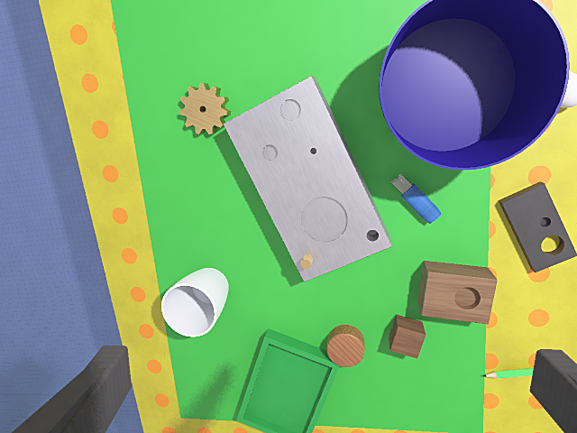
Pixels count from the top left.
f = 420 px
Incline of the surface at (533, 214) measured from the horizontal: 0°
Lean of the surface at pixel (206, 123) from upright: 90°
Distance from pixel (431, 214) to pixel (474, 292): 8 cm
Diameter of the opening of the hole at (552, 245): 2 cm
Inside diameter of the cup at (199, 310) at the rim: 5 cm
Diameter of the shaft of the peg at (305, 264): 1 cm
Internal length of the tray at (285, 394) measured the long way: 10 cm
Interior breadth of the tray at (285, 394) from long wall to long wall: 7 cm
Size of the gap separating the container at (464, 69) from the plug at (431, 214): 3 cm
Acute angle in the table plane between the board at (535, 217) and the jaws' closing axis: 60°
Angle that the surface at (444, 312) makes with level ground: 0°
